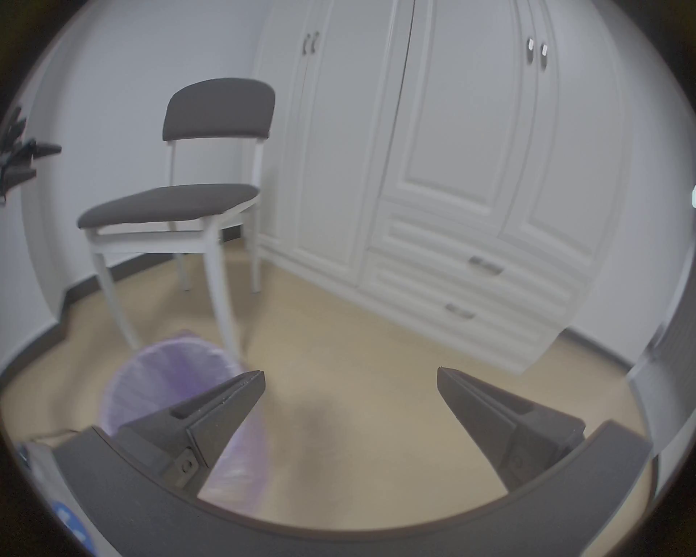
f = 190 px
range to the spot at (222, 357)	24.0 cm.
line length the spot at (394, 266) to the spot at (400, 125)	46.6 cm.
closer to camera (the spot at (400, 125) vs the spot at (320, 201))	The spot at (400, 125).
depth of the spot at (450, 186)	47.4 cm.
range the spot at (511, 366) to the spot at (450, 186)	71.6 cm.
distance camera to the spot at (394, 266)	66.2 cm.
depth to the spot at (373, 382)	50.6 cm.
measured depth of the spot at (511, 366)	55.8 cm.
